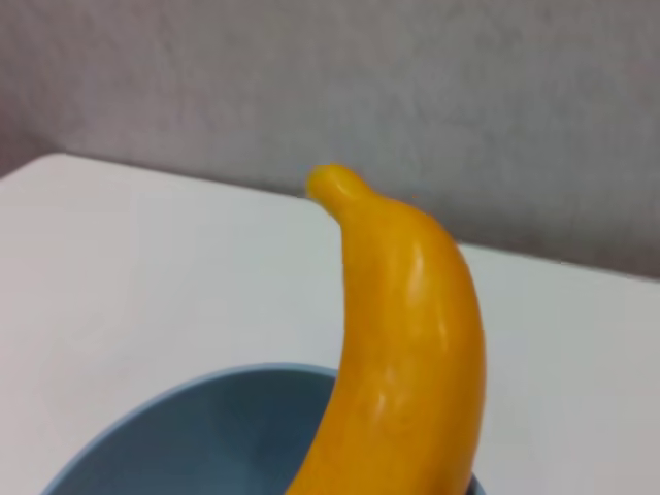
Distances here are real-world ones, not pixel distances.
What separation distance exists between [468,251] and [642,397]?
0.19 metres

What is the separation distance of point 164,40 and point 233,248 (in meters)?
0.22

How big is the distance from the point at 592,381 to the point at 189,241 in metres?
0.38

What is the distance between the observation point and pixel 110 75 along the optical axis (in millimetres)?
677

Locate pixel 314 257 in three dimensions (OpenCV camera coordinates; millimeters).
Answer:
(-21, 8, 564)

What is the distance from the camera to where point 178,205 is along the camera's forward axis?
67.0cm

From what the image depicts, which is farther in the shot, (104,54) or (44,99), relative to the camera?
(44,99)

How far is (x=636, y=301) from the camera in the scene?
474 mm

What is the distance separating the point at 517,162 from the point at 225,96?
0.956 feet

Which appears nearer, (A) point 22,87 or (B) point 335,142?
(B) point 335,142

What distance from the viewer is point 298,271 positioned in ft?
1.79

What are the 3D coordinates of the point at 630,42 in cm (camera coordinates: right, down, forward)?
(19.8, -13.9, 42.6)

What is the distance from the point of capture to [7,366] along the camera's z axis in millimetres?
474

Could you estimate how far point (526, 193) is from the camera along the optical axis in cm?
52.6

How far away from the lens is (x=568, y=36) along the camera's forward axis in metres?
0.44

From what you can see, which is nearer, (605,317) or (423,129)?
(605,317)

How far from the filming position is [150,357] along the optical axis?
1.537ft

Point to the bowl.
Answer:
(196, 429)
